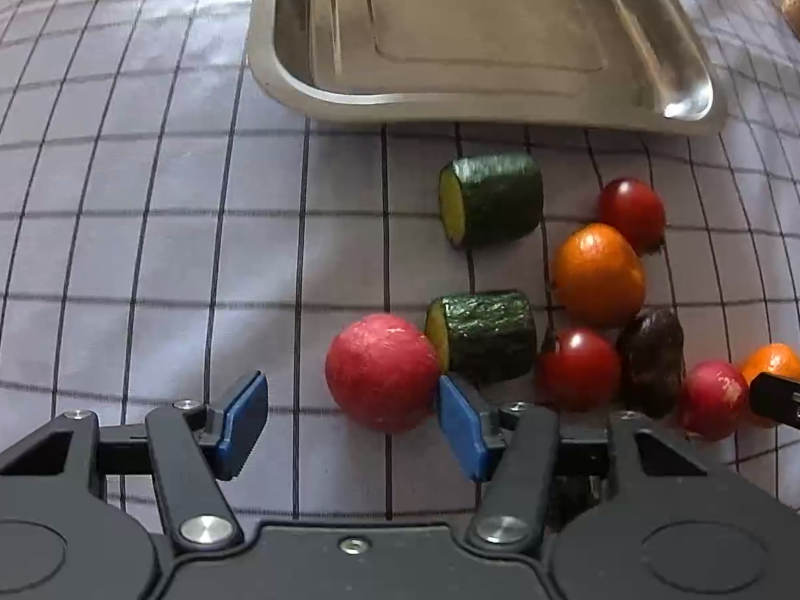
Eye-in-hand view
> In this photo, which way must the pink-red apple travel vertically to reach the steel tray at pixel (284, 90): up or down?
up
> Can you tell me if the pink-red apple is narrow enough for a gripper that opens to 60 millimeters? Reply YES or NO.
YES
